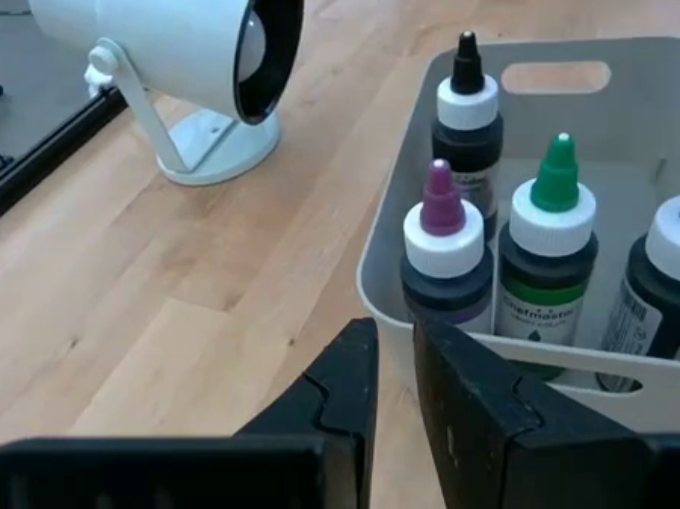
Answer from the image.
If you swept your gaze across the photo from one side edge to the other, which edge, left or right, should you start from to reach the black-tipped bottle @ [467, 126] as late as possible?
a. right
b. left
b
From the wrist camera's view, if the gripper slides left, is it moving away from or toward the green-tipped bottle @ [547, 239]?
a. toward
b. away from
b
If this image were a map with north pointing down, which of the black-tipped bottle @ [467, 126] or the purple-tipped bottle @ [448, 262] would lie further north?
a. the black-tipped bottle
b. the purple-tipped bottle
b
